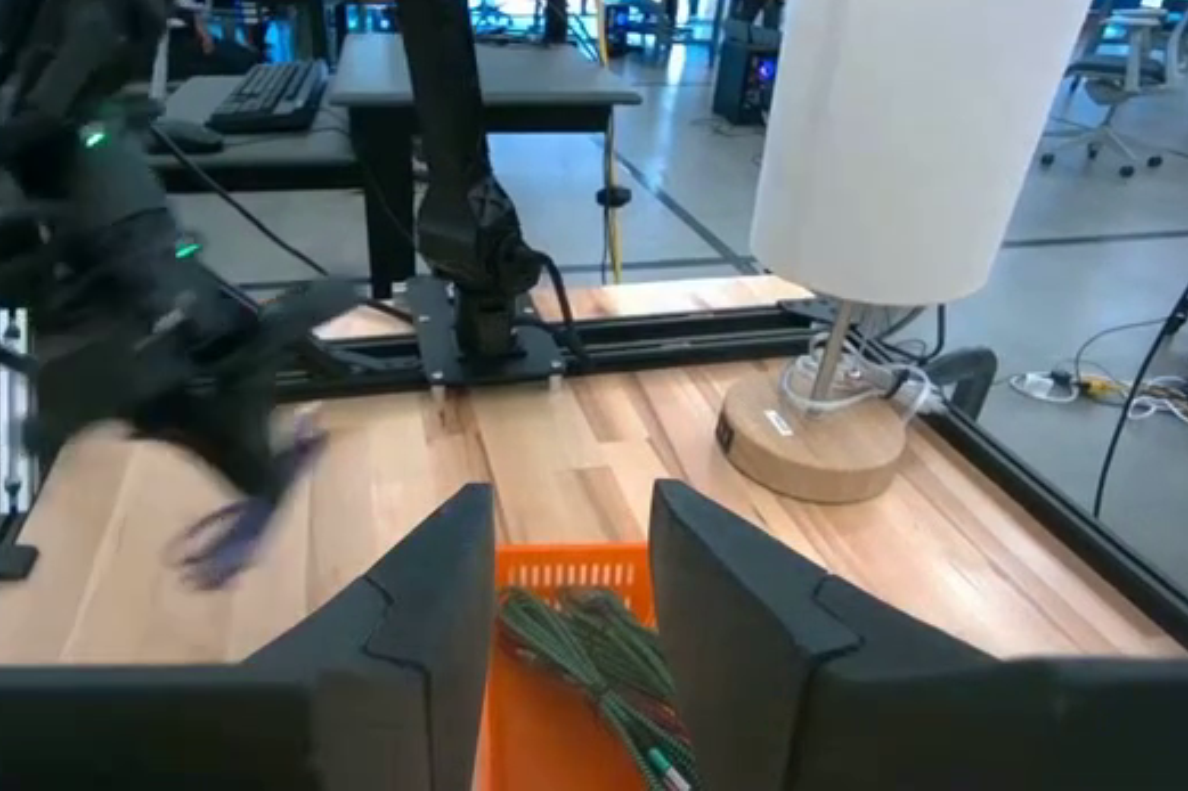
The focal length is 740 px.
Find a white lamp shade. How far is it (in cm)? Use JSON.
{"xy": [926, 51], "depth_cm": 39.1}
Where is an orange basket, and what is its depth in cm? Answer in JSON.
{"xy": [550, 748], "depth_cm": 38.1}
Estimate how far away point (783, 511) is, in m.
0.545
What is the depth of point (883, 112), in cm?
41.1
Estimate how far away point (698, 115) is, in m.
5.073
